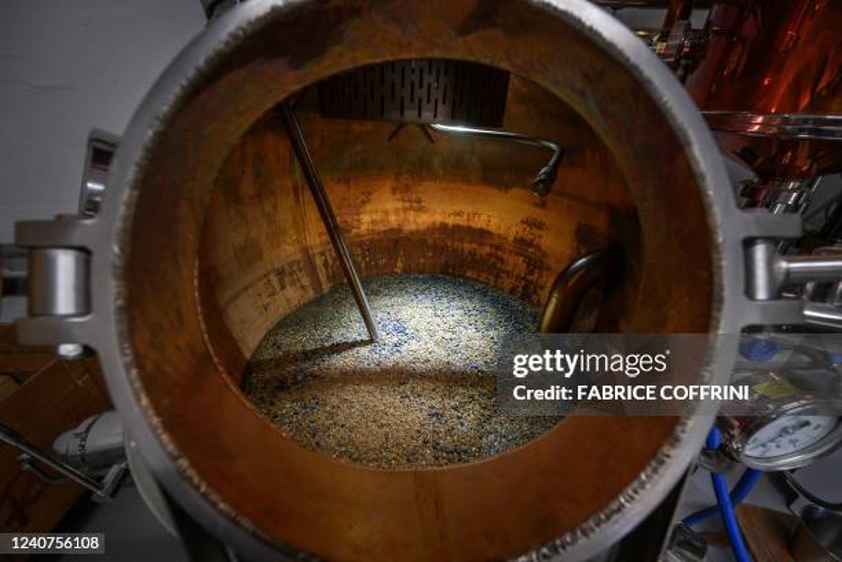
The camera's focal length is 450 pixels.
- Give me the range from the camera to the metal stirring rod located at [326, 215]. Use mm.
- I'd say 710 millimeters.
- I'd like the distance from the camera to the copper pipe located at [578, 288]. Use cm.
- Somewhere near 59.9 centimeters.
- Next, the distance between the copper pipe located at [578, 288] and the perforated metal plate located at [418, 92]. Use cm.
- 33.5 centimeters
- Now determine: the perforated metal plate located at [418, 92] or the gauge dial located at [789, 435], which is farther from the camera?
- The perforated metal plate, by depth.
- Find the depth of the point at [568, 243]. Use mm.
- It's roughly 778 millimeters from the lens.
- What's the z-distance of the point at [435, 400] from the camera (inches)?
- Somewhere near 25.5 inches.
